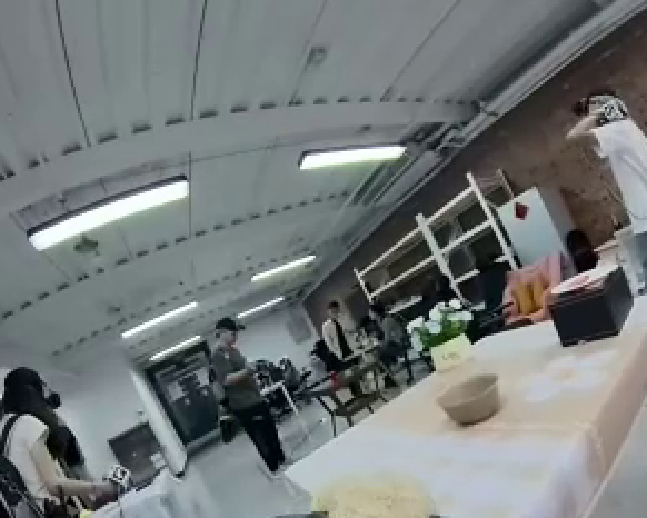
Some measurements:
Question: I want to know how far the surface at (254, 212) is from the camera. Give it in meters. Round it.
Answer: The camera is 4.25 m from the surface at (254, 212).

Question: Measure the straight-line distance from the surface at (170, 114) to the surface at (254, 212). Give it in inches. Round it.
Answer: 77 in or so.

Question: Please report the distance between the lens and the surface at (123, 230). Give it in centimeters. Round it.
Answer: It's 324 cm away.

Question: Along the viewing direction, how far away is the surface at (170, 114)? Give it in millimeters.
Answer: Close to 2363 mm.

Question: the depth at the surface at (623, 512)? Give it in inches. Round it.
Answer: Depth: 26 in.

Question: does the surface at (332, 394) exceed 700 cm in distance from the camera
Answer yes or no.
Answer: no

